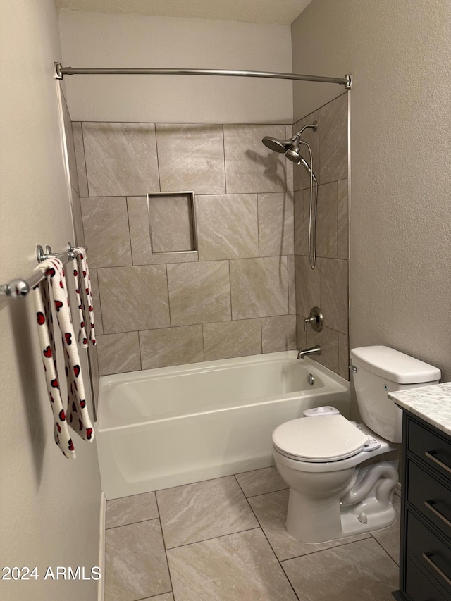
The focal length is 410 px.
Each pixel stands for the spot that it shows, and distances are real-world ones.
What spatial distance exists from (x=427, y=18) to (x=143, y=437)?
93.4 inches

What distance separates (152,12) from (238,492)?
9.67ft

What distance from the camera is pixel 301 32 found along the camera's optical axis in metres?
2.78

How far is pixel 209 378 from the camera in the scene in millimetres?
3018

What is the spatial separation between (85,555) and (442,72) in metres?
2.25

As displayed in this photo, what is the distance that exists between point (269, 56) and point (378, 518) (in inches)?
116

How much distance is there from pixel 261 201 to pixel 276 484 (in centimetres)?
190

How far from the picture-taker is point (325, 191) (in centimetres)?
263

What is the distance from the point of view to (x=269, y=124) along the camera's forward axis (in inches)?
117

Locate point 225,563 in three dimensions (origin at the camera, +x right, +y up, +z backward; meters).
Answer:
(0.00, -1.16, -1.83)

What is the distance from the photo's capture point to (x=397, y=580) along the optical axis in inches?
66.6

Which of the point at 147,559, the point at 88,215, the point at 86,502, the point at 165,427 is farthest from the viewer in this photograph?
the point at 88,215

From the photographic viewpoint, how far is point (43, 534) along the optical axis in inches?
32.8

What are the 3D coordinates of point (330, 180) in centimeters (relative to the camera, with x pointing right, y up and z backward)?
(65, 74, -257)

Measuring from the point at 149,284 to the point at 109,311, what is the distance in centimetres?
33

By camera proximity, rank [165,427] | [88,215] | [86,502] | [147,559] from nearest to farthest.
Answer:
1. [86,502]
2. [147,559]
3. [165,427]
4. [88,215]

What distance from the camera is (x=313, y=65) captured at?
268 centimetres

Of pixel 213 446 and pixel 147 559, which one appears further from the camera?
pixel 213 446

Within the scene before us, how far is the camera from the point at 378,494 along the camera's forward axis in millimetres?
2047

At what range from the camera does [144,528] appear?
2061 millimetres

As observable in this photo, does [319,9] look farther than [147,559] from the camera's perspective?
Yes

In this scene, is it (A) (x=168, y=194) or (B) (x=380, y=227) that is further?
(A) (x=168, y=194)

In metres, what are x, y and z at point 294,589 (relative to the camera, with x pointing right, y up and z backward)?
(0.28, -1.17, -1.68)
